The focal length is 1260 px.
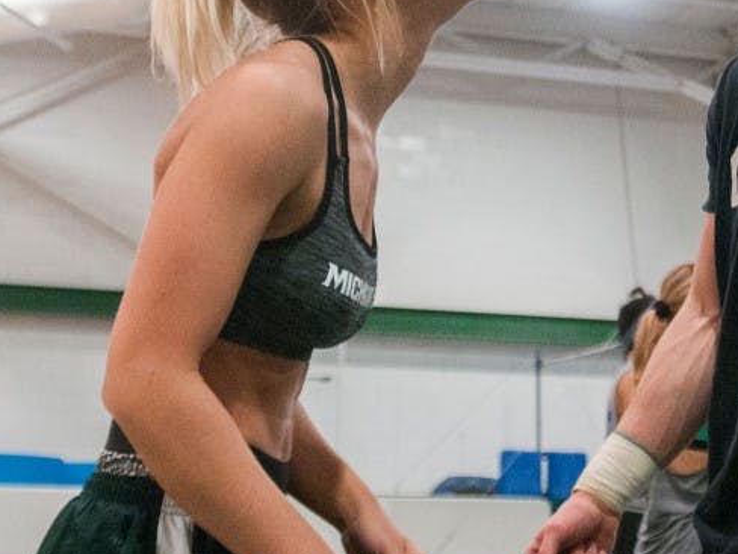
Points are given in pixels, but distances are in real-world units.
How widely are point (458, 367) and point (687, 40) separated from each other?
3362 millimetres

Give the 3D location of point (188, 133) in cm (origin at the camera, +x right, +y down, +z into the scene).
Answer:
(-16, -13, 112)

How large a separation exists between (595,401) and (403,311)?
183 centimetres

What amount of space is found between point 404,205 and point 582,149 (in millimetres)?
1738

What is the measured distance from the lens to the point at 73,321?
952 cm

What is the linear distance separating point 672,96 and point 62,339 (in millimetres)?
5697

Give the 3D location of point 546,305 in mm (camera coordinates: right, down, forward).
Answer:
(1496, 232, 10611)

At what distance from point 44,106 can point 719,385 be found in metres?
8.78

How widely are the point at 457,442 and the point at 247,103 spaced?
9237mm

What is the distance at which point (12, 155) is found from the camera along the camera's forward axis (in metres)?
9.53

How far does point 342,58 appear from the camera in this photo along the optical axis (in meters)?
1.32

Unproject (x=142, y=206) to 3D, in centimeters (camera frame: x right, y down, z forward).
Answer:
(-176, -55, 977)

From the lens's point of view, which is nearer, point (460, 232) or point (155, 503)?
point (155, 503)

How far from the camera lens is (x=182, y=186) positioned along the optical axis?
41.9 inches

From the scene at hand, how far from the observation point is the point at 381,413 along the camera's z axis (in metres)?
10.1

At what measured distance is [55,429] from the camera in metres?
9.31

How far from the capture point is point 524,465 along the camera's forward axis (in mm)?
8806

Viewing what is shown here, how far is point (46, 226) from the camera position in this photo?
9534 mm

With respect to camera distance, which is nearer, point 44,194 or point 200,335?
point 200,335

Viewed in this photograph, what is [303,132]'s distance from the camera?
112 cm
